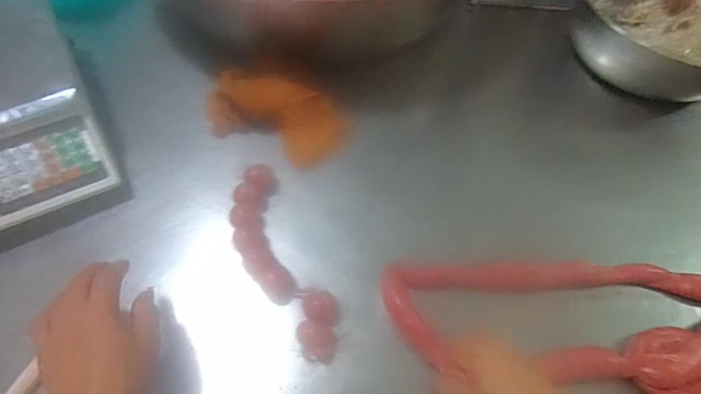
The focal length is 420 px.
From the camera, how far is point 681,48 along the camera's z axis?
71.2cm

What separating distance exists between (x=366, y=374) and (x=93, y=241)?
357mm

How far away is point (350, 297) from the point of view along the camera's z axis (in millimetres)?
491

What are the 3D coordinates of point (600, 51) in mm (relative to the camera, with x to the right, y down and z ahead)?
(403, -235, 674)

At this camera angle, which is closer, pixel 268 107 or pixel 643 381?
pixel 643 381

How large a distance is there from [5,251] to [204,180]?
232 millimetres

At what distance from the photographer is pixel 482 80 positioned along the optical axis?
2.598 feet

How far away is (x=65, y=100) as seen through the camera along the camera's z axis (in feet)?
1.654

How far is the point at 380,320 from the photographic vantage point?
0.477 meters

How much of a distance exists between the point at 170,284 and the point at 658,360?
54.7 cm

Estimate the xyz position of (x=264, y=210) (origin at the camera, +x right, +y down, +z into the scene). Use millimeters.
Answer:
(-109, 17, 532)

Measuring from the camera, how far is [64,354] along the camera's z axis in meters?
0.331

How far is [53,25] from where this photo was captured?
1.862ft

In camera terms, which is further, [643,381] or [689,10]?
[689,10]

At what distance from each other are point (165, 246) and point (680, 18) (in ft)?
2.902

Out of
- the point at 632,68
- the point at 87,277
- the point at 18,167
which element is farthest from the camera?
the point at 632,68

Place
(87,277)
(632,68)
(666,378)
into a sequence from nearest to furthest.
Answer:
(87,277) < (666,378) < (632,68)

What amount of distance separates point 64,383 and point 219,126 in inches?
14.36

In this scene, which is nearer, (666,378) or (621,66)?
(666,378)

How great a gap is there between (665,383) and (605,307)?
0.092 meters

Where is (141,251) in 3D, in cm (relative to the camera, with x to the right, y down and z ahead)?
(-25.7, 6.7, 51.3)

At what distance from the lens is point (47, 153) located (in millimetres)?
499

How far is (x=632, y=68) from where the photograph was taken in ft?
2.168
